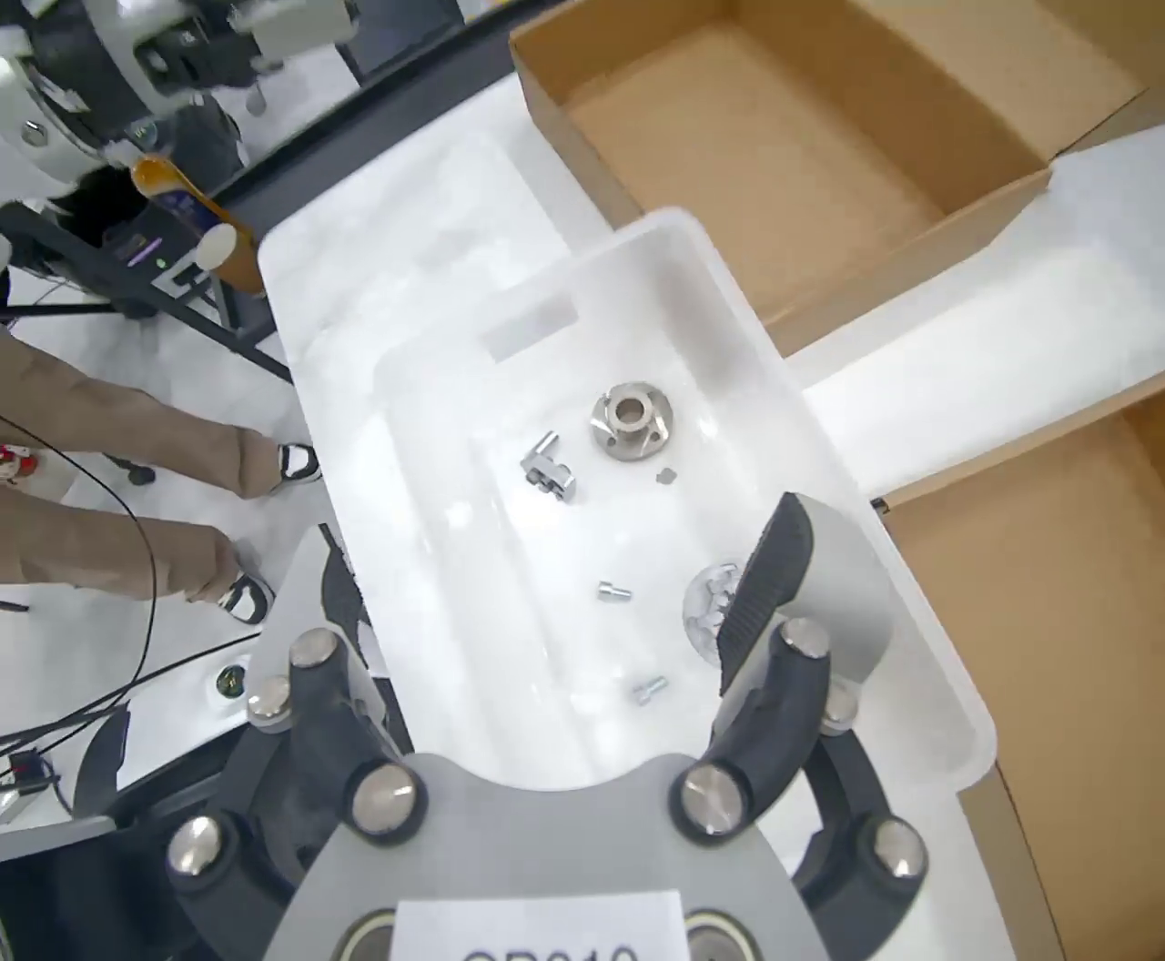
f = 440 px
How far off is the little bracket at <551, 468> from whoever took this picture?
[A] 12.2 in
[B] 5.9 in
A
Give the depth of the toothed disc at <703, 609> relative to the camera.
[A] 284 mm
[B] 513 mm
A
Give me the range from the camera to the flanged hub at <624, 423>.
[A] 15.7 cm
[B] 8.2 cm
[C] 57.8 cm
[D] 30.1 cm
D
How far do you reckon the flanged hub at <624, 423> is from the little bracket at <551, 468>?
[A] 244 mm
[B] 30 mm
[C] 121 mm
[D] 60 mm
D
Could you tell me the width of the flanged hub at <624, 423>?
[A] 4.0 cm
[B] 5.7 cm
B
